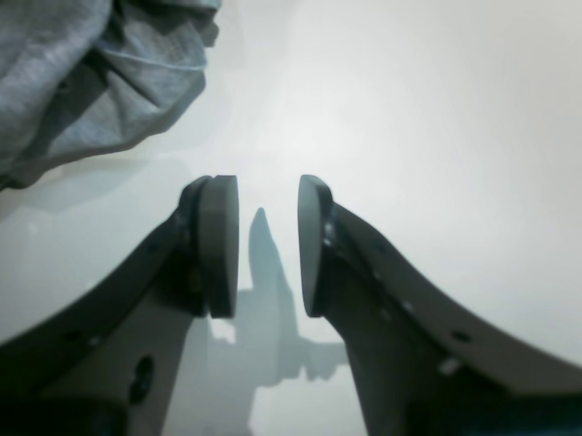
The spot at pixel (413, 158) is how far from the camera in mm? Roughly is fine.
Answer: About 185 millimetres
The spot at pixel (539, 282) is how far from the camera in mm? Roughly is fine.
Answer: About 199 millimetres
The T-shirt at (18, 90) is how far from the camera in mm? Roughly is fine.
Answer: About 126 millimetres
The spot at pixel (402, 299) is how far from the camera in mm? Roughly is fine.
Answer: About 63 millimetres
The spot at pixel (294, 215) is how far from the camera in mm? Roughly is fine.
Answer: About 182 millimetres
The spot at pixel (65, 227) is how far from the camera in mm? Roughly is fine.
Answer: About 172 millimetres
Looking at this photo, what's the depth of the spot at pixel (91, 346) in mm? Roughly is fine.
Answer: About 51 millimetres
